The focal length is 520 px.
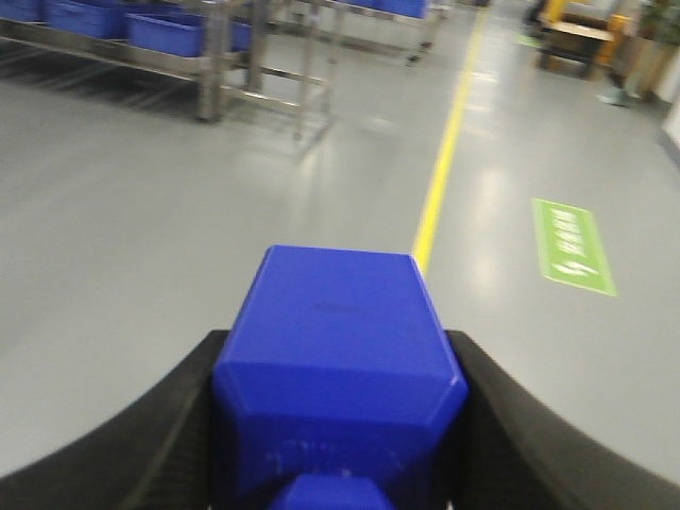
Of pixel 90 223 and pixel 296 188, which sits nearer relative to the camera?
pixel 90 223

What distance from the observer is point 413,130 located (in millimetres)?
3334

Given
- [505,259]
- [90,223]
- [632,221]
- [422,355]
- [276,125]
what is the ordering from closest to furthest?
[422,355] < [90,223] < [505,259] < [632,221] < [276,125]

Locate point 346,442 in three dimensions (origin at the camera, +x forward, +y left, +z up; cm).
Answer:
(9.0, -0.1, -3.5)

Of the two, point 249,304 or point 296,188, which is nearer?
point 249,304

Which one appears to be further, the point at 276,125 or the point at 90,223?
the point at 276,125

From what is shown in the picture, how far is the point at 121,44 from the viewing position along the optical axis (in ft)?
8.84

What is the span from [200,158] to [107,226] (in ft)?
2.31

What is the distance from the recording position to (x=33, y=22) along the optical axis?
278.5 centimetres

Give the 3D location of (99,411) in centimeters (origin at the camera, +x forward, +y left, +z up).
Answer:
(127.7, 57.8, -41.7)

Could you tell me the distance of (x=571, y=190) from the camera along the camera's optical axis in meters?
2.86

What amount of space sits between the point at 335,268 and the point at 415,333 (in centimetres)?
3.4

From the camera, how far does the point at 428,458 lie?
9.2 cm

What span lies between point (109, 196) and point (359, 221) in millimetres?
1014

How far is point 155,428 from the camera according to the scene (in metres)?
0.08

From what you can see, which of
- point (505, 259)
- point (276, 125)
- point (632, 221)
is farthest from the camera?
point (276, 125)

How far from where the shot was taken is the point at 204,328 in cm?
156.1

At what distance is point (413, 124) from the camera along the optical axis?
3.41 m

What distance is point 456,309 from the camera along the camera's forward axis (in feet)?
5.97

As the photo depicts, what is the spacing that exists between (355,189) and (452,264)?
657 millimetres

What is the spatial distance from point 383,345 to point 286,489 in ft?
0.10

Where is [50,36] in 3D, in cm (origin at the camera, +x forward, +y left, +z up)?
(274.5, 149.4, 104.1)

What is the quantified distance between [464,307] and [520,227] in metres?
0.75
